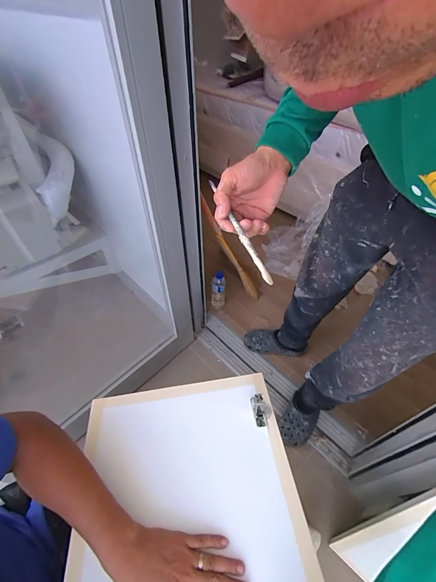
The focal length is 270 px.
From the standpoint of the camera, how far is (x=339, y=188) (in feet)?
2.047

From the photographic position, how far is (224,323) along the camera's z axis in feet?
4.009

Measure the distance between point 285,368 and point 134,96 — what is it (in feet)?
3.202

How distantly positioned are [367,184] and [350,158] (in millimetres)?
940

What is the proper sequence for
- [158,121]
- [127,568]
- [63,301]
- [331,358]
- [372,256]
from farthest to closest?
[63,301] → [331,358] → [372,256] → [158,121] → [127,568]

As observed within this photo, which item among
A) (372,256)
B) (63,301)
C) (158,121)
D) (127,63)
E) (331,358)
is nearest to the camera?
(127,63)

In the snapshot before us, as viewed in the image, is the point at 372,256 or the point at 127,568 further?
the point at 372,256

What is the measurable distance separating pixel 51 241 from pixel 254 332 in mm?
845

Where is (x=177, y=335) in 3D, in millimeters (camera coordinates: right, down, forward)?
(-157, 173, 1068)

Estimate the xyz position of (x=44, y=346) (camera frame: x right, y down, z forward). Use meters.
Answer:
(-0.687, 0.219, 1.082)

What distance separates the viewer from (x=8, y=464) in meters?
0.395

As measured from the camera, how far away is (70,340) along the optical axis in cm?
116.4

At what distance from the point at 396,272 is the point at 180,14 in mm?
651

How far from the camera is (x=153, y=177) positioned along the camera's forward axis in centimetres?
62.2

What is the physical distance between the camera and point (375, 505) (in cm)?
78.3

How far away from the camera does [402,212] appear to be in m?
0.496

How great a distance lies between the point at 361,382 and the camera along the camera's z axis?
0.609 metres

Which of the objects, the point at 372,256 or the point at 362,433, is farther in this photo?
the point at 362,433

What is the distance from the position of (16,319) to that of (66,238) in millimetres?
515

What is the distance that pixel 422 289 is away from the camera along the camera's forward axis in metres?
0.472

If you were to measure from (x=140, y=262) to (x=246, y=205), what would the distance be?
107.8 centimetres

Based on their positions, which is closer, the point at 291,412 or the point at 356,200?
the point at 356,200

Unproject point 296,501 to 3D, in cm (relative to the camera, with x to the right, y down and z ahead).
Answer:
(13.8, 37.2, 48.4)
